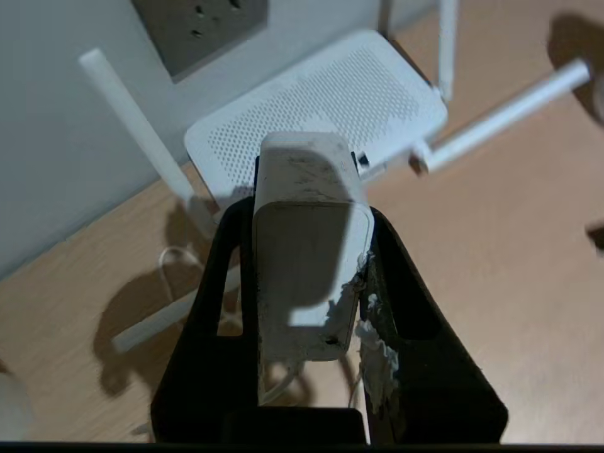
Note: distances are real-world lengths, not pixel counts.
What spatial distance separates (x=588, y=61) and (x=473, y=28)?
0.102m

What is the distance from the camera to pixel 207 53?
0.930 feet

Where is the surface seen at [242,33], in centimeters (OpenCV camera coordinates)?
(-4.3, -13.9, 29.2)

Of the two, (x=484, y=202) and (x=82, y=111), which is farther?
(x=484, y=202)

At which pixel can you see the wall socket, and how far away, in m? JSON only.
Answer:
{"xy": [201, 26], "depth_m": 0.261}

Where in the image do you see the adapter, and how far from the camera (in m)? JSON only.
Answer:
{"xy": [308, 239], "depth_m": 0.102}

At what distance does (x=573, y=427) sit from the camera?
1.004 feet

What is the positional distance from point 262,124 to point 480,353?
10.00 inches

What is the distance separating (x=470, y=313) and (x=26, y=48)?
0.358 m

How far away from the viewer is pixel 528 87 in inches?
15.08

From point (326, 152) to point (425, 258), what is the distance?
267mm

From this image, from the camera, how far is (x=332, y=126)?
1.107 ft

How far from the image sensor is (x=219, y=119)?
34.4cm

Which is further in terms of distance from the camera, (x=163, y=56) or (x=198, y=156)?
(x=198, y=156)

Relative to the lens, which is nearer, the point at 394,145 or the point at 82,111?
the point at 82,111

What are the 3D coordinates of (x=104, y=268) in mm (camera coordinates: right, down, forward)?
(-171, 36, 340)

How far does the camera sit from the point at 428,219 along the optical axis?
37.4 cm

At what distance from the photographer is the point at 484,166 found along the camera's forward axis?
0.383 m

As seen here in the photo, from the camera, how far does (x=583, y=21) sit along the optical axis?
0.400 metres
